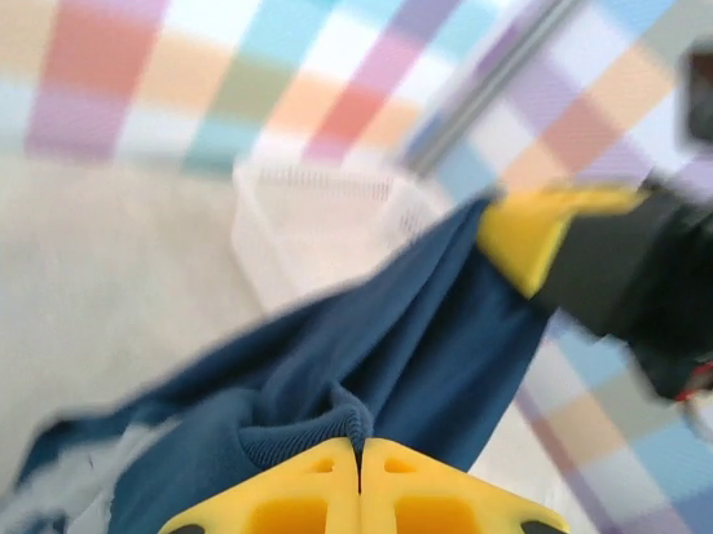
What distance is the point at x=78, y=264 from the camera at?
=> Roughly 18.5 inches.
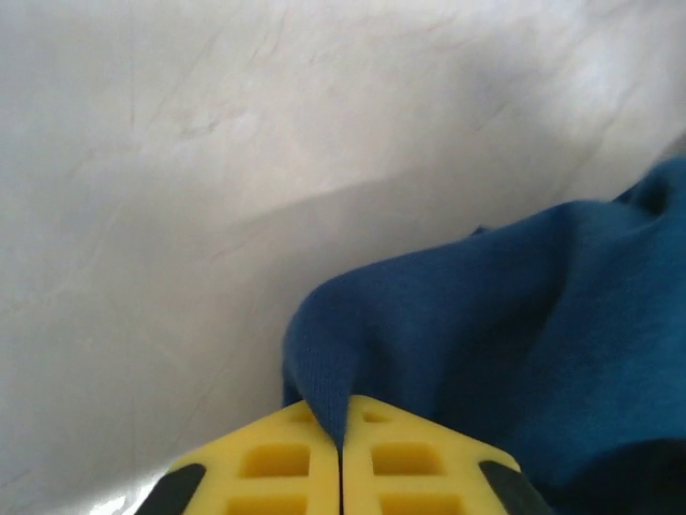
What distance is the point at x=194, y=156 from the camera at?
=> Roughly 3.6 inches.
